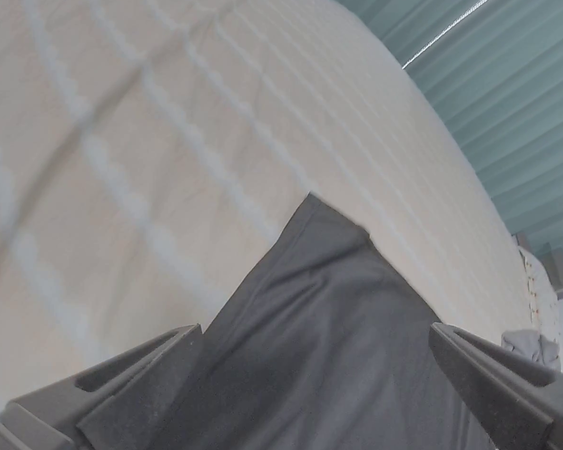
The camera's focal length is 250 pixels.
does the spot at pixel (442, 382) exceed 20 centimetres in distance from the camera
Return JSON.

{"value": true}

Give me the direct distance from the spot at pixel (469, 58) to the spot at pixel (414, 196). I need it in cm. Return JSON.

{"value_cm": 120.7}

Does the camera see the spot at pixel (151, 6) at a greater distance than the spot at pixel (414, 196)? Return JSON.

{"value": false}

